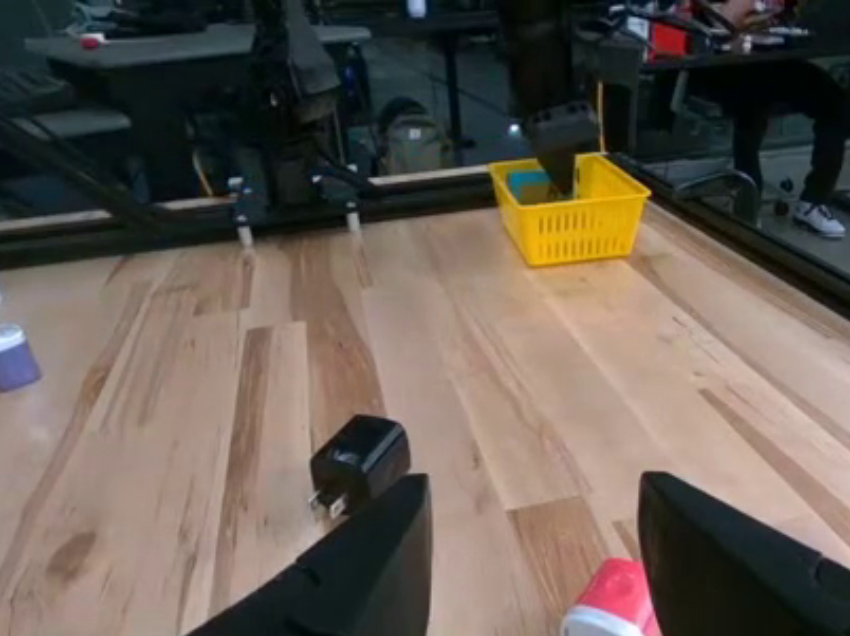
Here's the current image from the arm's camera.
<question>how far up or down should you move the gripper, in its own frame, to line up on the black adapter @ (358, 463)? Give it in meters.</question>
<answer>0.087 m down</answer>
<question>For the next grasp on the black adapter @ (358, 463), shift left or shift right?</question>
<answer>left</answer>
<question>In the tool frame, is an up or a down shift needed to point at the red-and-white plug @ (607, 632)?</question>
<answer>down</answer>
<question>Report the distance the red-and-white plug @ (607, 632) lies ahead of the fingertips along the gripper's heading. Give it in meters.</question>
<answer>0.082 m</answer>
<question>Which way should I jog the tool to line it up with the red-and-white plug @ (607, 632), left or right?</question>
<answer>right</answer>
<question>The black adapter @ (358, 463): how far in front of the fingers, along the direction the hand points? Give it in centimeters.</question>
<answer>18.1 cm</answer>
